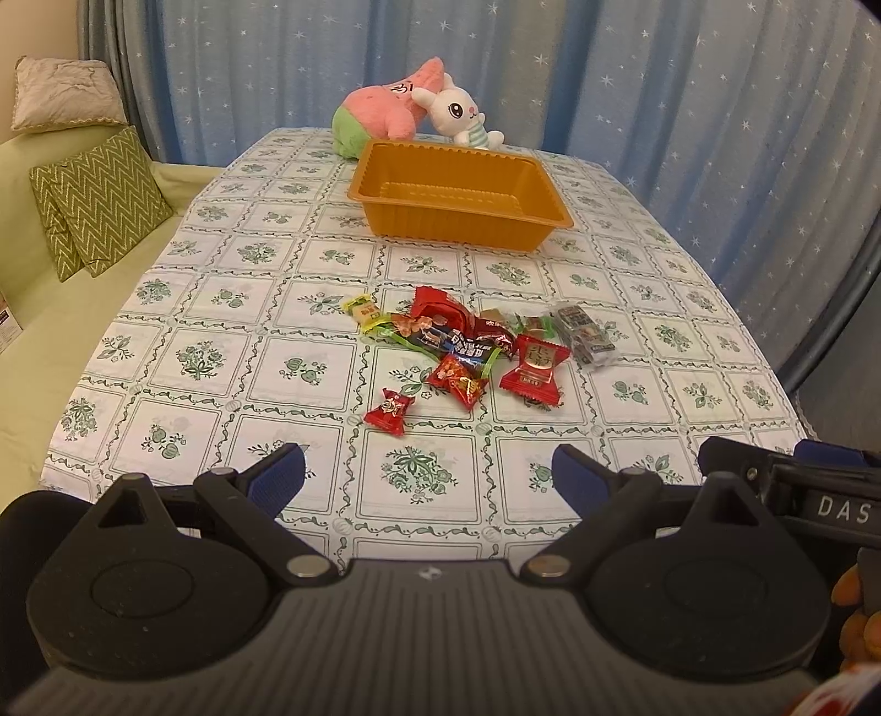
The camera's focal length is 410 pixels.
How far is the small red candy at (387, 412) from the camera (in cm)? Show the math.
Physical size: about 3.1 cm
Endpoints: (382, 429), (395, 392)
Size in pixels = sqrt((395 - 382)^2 + (429 - 392)^2) = 39 px
Depth = focal length * physical size / size in pixels = 410 * 3.1 / 39 = 32.6 cm
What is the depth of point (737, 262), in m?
1.009
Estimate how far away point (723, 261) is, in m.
0.975
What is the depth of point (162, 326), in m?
0.354
